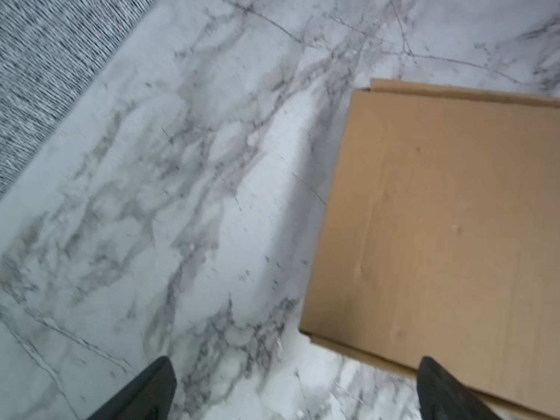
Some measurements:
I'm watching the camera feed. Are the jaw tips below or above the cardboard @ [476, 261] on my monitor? below
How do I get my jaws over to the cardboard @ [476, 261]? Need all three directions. 92 mm right, 18 mm up, 41 mm forward
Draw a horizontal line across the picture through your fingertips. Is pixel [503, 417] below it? yes
